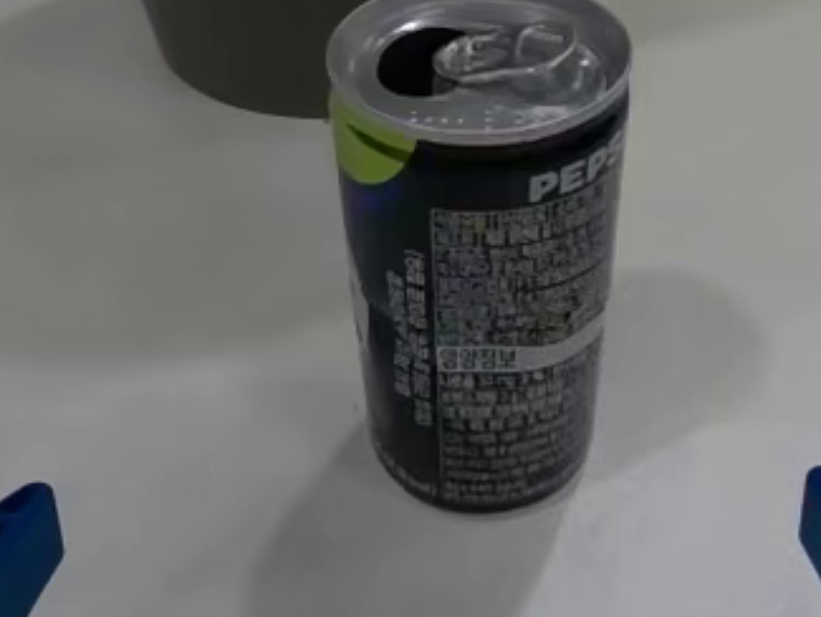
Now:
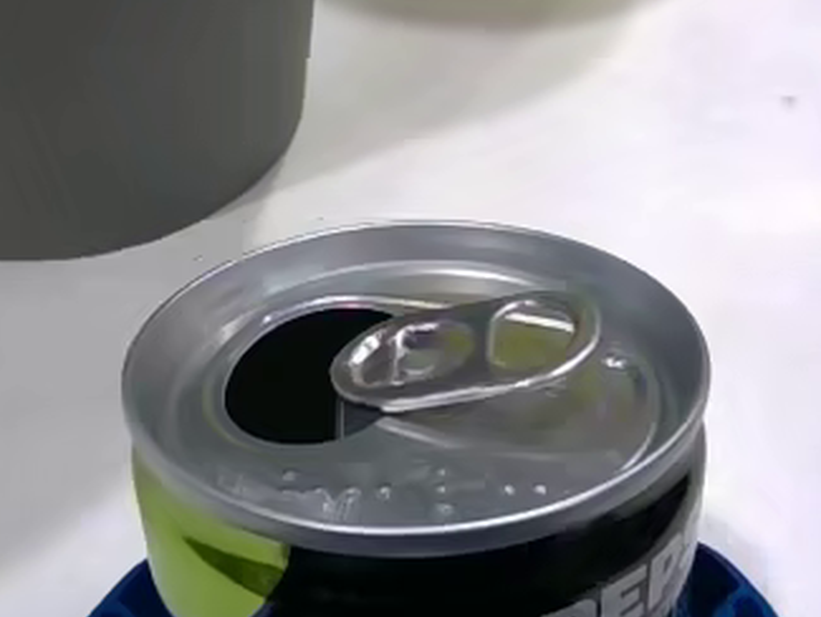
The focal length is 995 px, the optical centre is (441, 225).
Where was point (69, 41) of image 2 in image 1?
out of view
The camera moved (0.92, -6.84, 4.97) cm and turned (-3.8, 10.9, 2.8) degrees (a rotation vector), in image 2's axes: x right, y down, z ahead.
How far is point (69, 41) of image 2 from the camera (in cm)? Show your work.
Same point in image 1: out of view, so can't triangulate
Estimated depth ≈ 23.0 cm
